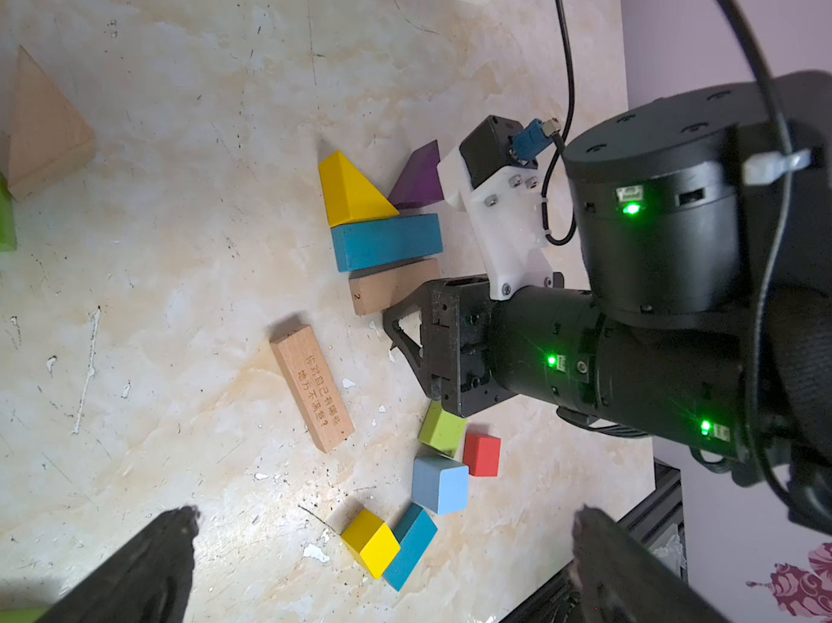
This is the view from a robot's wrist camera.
- pre-approach end effector alignment for the yellow cube at (x=369, y=540): Left: 0 cm, down: 16 cm.
- the yellow cube at (x=369, y=540) forward separation from the fingertips along the tool axis: 11 cm.
